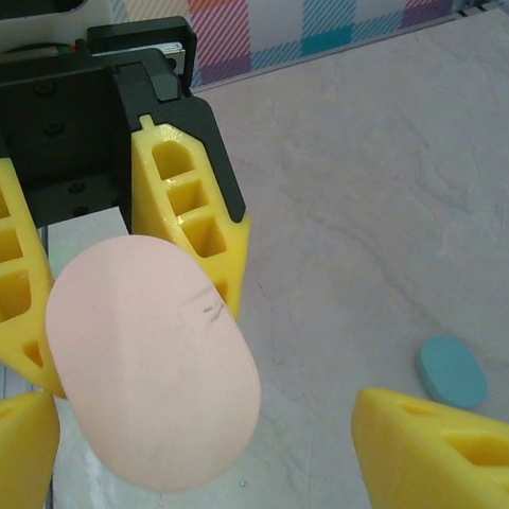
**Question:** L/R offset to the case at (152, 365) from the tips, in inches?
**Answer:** Estimate: 0.4 in left.

